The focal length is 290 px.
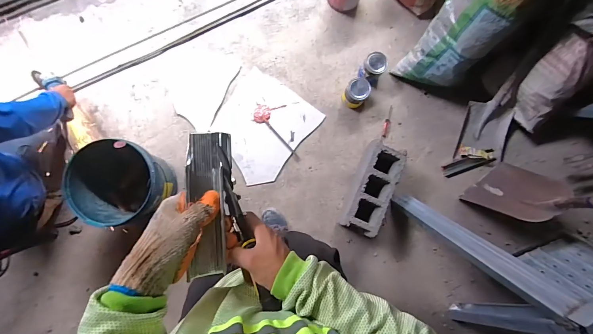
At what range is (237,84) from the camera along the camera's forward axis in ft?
4.408

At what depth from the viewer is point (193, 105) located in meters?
1.335

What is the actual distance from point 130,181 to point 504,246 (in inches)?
67.17

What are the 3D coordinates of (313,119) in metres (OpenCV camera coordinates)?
(0.078, -0.228, 1.370)

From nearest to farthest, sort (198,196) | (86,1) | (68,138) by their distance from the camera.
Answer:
(198,196)
(68,138)
(86,1)

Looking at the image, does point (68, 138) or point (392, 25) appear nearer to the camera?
point (68, 138)

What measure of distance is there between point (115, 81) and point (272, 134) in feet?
2.498

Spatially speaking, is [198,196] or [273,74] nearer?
[198,196]

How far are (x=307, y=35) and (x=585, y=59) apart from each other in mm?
1086

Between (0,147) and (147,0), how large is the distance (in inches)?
33.85

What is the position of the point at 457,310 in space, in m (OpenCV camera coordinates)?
(0.704, 0.627, 1.270)

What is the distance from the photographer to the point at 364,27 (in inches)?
55.47

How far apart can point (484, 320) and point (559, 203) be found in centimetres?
50.4

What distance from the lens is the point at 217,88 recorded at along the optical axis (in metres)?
1.346

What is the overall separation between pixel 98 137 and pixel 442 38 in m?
1.546

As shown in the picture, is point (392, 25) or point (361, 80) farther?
point (392, 25)

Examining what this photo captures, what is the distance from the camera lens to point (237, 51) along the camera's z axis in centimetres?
136.5

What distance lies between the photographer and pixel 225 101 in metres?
1.343

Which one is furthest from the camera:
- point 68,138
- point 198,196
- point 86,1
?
point 86,1

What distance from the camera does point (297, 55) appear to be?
1.389 metres

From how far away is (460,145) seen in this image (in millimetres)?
1397

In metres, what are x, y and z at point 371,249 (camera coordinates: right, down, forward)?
(0.343, 0.374, 1.319)

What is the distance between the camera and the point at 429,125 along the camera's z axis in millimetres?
1375
